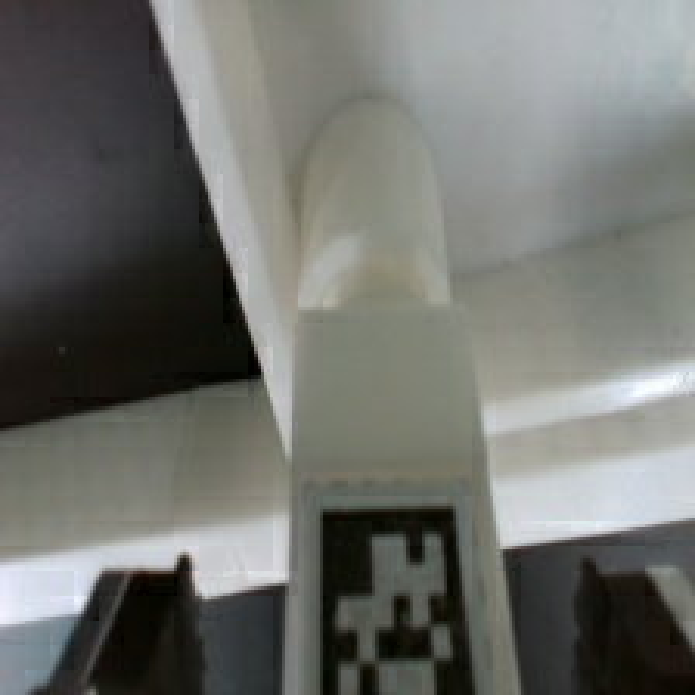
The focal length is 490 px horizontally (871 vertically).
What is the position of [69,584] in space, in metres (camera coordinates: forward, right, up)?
(0.144, -0.083, -0.040)

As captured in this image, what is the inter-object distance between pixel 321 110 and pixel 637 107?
73 mm

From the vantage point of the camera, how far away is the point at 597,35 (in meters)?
0.11

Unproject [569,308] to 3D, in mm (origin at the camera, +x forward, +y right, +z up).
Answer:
(129, 57, 5)

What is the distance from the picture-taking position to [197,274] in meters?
0.14

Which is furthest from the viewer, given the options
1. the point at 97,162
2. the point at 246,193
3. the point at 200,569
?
the point at 200,569

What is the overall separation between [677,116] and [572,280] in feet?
0.10

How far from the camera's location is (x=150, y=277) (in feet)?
0.45

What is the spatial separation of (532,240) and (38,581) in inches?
5.91

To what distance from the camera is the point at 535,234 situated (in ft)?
0.42

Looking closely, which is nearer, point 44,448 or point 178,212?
point 178,212

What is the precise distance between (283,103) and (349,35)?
0.058 ft

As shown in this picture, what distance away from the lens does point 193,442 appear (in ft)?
0.48

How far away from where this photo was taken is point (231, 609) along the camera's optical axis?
211 mm

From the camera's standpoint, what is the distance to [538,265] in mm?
133

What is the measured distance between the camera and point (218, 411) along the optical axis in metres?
0.15

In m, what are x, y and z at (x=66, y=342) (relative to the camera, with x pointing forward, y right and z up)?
(0.146, -0.085, 0.000)

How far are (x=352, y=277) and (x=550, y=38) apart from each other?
5.2 cm

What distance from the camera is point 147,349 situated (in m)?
0.15

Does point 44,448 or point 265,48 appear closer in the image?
point 265,48

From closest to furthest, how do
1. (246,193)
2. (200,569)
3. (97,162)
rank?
(246,193) < (97,162) < (200,569)
